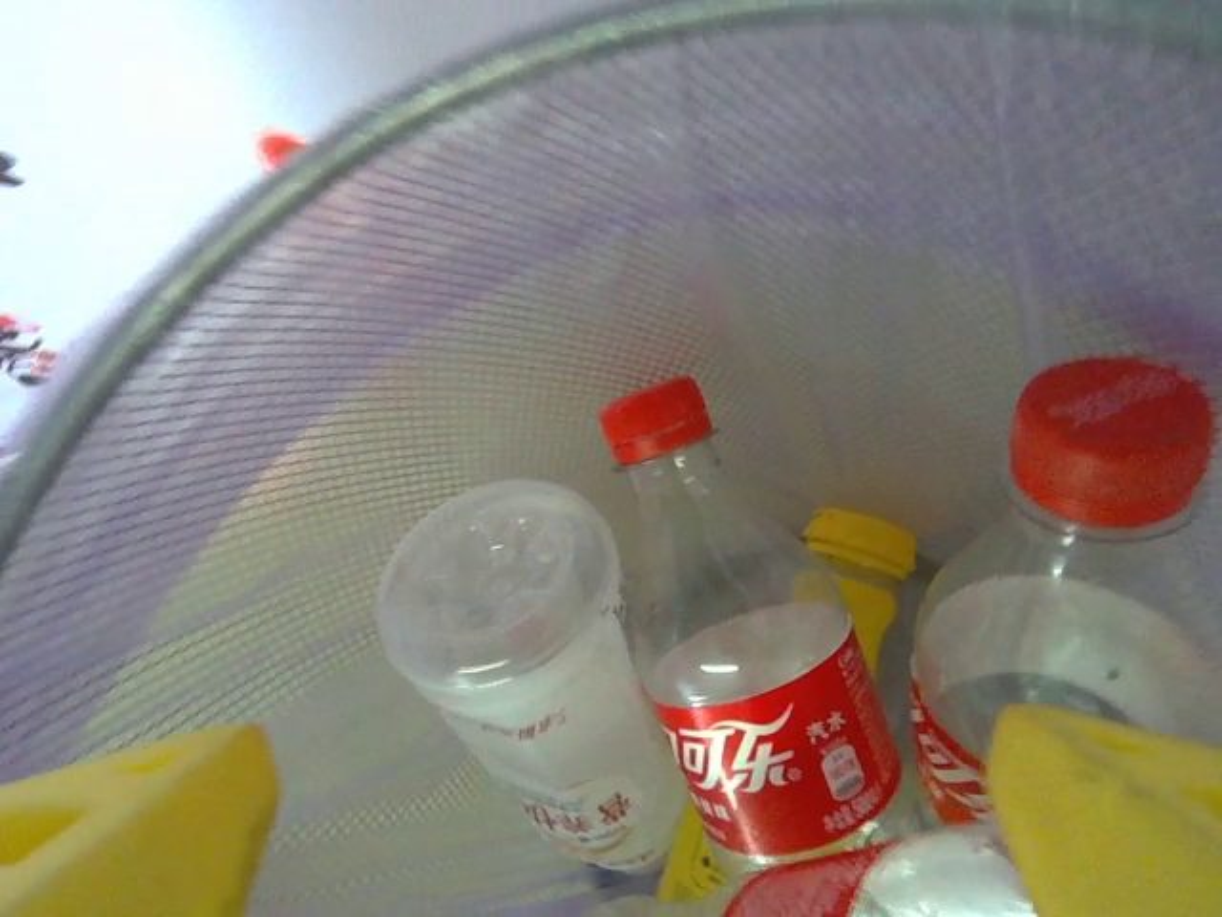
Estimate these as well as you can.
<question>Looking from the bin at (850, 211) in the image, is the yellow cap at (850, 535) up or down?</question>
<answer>Down.</answer>
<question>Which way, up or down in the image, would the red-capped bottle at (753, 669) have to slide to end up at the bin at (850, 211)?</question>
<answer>Up.</answer>
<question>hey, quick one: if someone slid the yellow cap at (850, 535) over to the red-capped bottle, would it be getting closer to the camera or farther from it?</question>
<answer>Closer.</answer>
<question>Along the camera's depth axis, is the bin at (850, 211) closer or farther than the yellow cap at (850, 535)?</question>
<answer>Closer.</answer>
